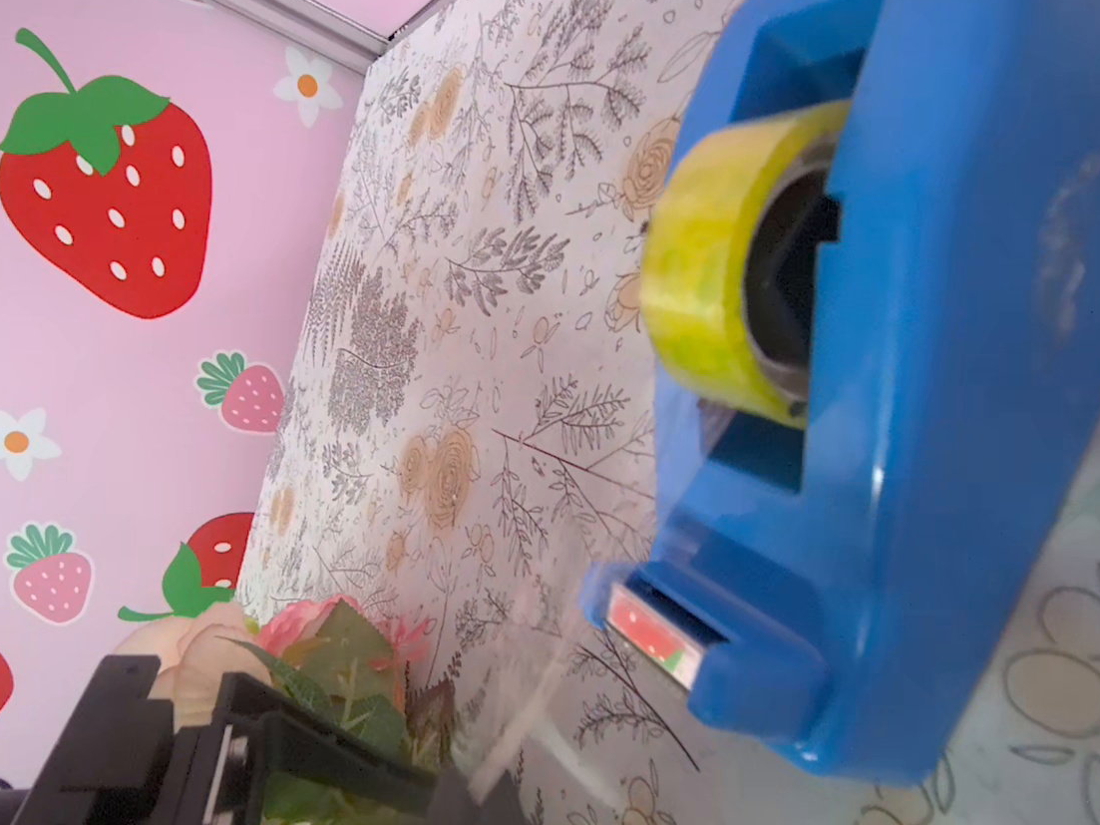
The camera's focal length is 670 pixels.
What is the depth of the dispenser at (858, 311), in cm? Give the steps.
Real span: about 7.0 cm
Opposite edges: (653, 217), (1097, 420)
Span in the image = sqrt((1097 - 653)^2 + (420 - 217)^2) = 488 px
Depth = focal length * real span / span in the image = 670 * 7.0 / 488 = 9.6 cm
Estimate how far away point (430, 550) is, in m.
0.291
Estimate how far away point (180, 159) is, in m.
0.602
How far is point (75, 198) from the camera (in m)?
0.576
